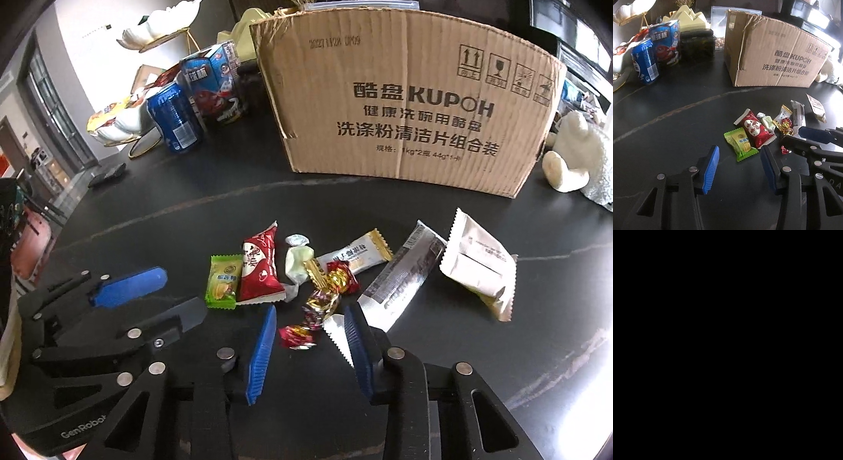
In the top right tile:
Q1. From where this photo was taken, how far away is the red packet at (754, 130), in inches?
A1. approx. 6.0 in

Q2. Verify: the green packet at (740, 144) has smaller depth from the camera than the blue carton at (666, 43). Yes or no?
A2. yes

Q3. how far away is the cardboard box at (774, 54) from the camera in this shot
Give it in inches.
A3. approx. 6.8 in

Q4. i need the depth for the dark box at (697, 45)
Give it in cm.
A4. approx. 27.9 cm

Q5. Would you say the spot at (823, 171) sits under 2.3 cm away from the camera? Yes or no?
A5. no

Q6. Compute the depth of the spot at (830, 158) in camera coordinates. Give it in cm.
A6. approx. 6.4 cm

